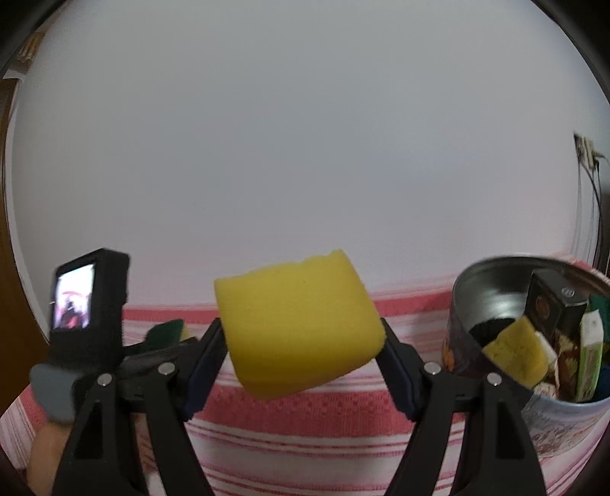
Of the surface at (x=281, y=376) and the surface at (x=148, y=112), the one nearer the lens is the surface at (x=281, y=376).
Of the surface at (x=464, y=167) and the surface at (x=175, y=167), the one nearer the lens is the surface at (x=464, y=167).
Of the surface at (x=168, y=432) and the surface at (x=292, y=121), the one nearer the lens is the surface at (x=168, y=432).
